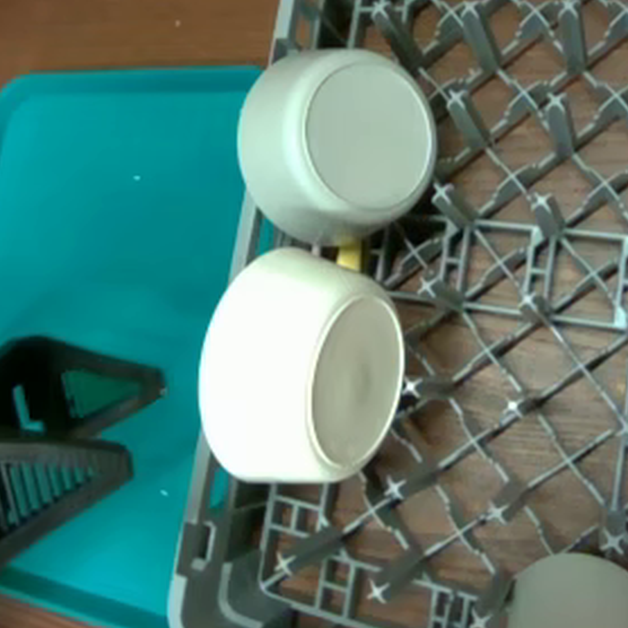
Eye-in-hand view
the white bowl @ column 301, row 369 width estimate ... 0.104 m
